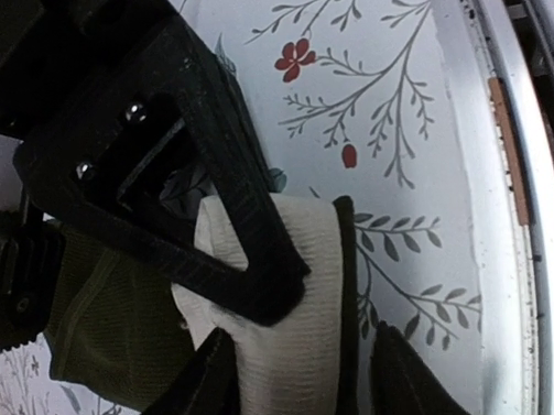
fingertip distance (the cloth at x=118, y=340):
4 inches
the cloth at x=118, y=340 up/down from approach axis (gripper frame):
down 2 inches
